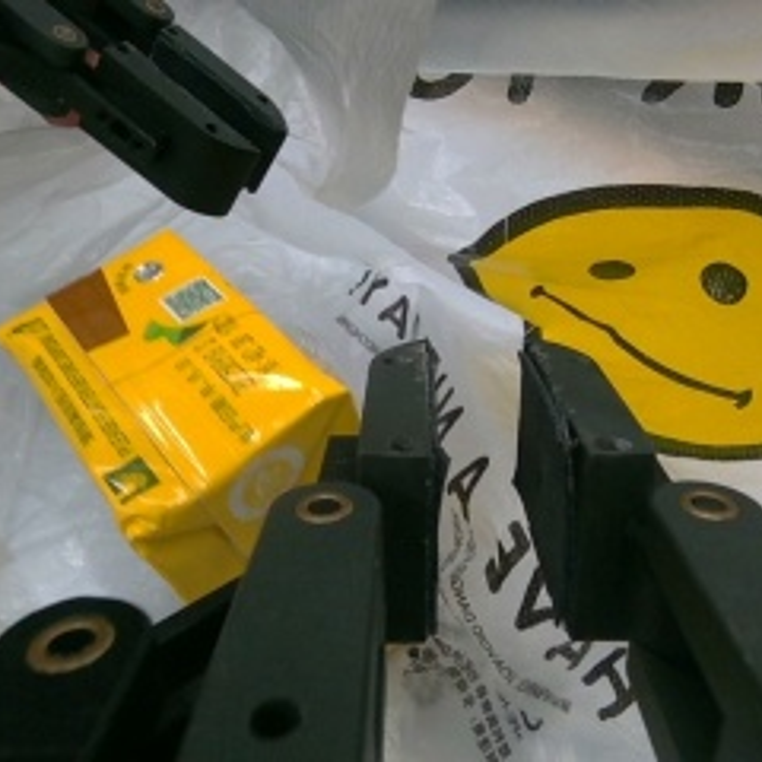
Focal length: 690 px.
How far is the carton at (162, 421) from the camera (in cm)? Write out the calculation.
Physical size ≈ 3.7 cm
Endpoints: (91, 468), (290, 338)
Size in the image = sqrt((290 - 91)^2 + (468 - 338)^2) = 238 px
Distance = focal length * physical size / size in the image = 690 * 3.7 / 238 = 10.7 cm
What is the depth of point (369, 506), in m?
0.070
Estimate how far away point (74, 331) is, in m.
0.124
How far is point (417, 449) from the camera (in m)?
0.076
